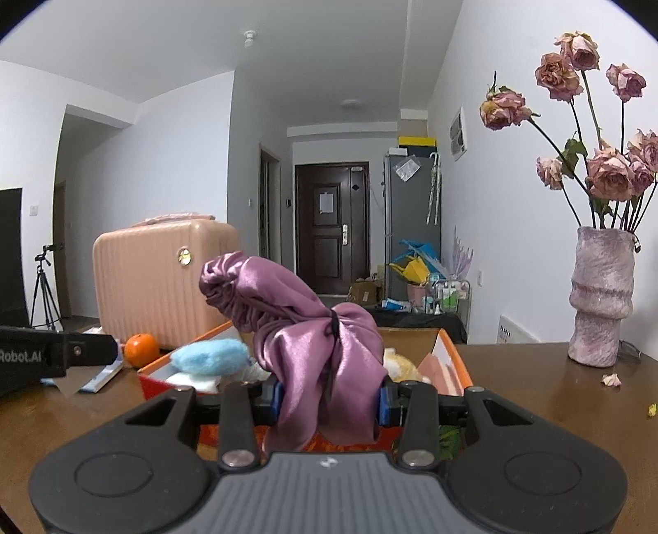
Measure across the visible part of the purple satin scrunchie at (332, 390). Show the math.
Real size ≈ 8.1 cm
Opposite edges: (269, 260), (343, 445)
Size in pixels = √((343 − 269)² + (445 − 260)²) = 199 px
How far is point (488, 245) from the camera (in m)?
1.557
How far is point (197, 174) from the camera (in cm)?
260.6
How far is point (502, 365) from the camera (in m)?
0.443
